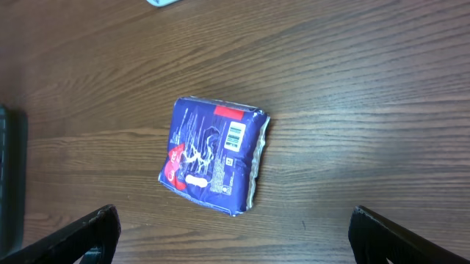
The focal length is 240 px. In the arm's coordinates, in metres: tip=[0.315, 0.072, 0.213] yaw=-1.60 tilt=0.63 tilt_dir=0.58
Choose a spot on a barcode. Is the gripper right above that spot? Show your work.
Barcode: at (237, 127)
Where the gripper would land: (301, 171)
Error right in the picture ≈ -0.067 m
Error up in the picture ≈ 0.053 m
Picture right, in the arm's axes = (cos(yaw), sin(yaw)) = (cos(-1.60), sin(-1.60)) = (-0.029, -1.000)
Picture up, in the arm's axes = (-sin(yaw), cos(yaw)) = (1.000, -0.029)
Move = error right × picture right + error up × picture up = -0.067 × (-0.029, -1.000) + 0.053 × (1.000, -0.029) = (0.055, 0.065) m
Goal = tip + move = (0.315, 0.072) + (0.055, 0.065) = (0.370, 0.137) m
Length of the move = √(0.055² + 0.065²) = 0.085 m
Lined up (within 0.02 m)? 0.085 ≥ 0.02, so no
